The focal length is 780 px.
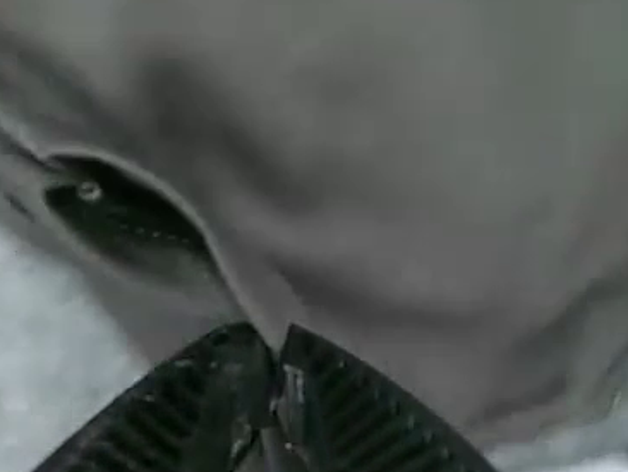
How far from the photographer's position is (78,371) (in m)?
0.182

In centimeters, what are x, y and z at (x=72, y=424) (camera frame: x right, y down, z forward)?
(-5.8, 4.6, 18.8)

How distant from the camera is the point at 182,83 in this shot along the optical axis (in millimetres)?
150

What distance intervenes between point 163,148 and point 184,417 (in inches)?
2.50

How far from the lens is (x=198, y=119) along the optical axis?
0.152 metres

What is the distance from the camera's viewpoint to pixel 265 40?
0.147 m

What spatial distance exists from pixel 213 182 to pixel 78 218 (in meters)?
0.028

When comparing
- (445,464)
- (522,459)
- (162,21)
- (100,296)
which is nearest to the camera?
(445,464)

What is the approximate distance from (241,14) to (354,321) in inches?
2.54

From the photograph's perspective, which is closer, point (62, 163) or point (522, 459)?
point (62, 163)

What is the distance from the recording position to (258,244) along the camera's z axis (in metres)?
0.157

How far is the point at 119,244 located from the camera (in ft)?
0.517

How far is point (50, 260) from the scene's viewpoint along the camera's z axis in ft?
0.558

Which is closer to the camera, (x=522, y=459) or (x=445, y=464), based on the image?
(x=445, y=464)

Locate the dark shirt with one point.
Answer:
(422, 98)

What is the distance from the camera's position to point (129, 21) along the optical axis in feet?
0.484

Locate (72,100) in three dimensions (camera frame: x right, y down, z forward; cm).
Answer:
(-4.7, -2.6, 15.2)
